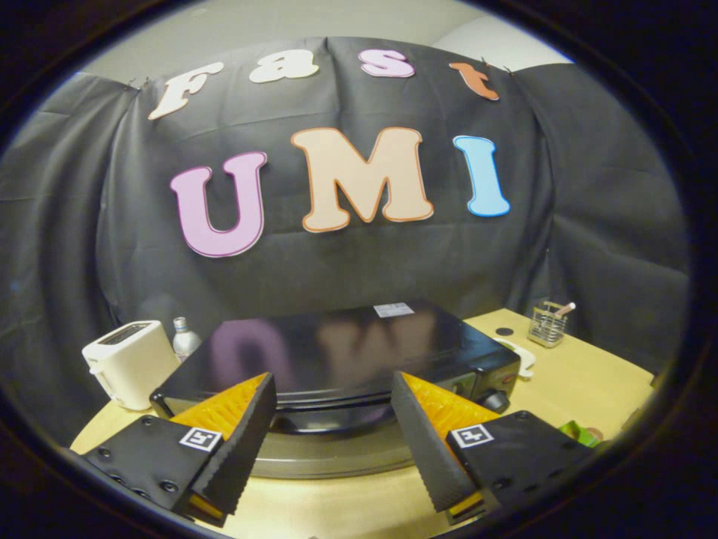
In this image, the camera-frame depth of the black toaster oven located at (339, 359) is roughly 20.5 centimetres.
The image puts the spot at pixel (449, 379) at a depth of 16.1 centimetres.
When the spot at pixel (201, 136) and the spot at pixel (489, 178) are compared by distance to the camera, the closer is the spot at pixel (201, 136).
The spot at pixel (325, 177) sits 56.7 centimetres from the camera.
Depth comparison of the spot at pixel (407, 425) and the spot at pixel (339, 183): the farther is the spot at pixel (339, 183).
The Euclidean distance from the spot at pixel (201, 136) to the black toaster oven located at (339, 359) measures 73.3 centimetres.
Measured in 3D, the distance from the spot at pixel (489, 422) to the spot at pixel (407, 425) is 4.6 centimetres.
